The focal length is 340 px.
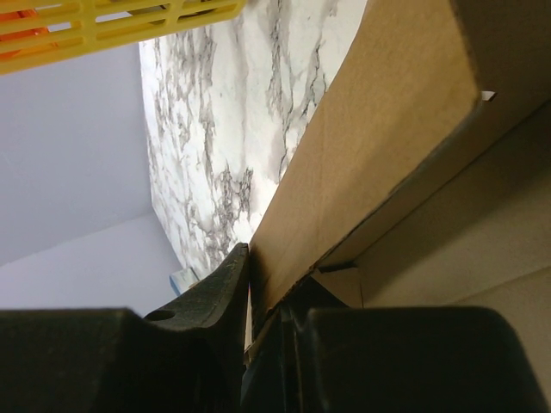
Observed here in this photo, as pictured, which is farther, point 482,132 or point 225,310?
point 482,132

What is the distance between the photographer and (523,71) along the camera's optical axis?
11.3cm

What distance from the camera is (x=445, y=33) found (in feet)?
0.15

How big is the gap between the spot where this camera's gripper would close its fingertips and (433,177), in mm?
87

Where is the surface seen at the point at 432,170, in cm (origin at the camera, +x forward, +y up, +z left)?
(15.5, 1.7, -7.1)

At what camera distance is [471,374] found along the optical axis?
0.03m

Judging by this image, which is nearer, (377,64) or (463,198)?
(377,64)

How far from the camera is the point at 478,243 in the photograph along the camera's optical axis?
0.15 metres

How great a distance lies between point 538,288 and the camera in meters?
0.14

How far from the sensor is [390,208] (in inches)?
7.15

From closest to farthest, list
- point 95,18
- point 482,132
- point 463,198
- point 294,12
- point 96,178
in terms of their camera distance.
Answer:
point 482,132 → point 463,198 → point 95,18 → point 294,12 → point 96,178

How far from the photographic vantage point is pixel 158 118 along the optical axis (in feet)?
1.83

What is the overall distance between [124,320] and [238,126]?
302mm

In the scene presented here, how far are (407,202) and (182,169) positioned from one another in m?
0.42

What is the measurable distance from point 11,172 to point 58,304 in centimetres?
32.4

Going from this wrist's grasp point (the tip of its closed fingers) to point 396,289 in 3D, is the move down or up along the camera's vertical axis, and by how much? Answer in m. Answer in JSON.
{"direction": "down", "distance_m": 0.030}

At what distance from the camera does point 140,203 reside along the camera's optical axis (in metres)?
0.87

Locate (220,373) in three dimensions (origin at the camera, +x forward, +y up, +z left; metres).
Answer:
(0.083, -0.041, 0.014)

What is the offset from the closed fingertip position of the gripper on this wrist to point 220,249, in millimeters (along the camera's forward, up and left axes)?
(360, -43, 80)

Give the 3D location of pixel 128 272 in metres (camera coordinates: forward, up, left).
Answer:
(0.823, -0.157, 0.365)

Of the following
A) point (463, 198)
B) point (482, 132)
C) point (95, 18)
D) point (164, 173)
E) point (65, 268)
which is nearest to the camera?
point (482, 132)

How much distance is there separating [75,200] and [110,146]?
0.16 metres

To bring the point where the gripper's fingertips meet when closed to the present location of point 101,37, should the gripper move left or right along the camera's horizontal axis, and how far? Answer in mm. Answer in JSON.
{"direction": "left", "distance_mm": 98}

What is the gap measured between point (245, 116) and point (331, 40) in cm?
12.9

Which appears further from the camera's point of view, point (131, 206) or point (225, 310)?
point (131, 206)

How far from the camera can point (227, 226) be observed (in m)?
0.45

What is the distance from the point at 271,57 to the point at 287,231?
7.43 inches
